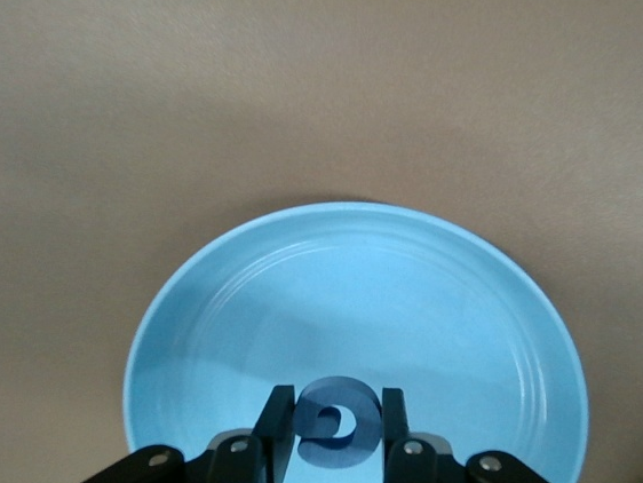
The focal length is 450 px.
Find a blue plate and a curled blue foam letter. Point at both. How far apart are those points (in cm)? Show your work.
Blue plate: pixel (382, 295), depth ≈ 19.4 cm
Curled blue foam letter: pixel (317, 419), depth ≈ 15.3 cm
Offset in the image plane ≈ 4.6 cm
Depth offset = 19.4 - 15.3 = 4.1 cm
Straight-line distance = √(offset in the image plane² + depth offset²) = √(4.6² + 4.1²) = 6.2 cm
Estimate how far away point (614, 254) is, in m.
0.192
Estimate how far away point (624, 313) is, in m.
0.198
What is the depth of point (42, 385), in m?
0.222
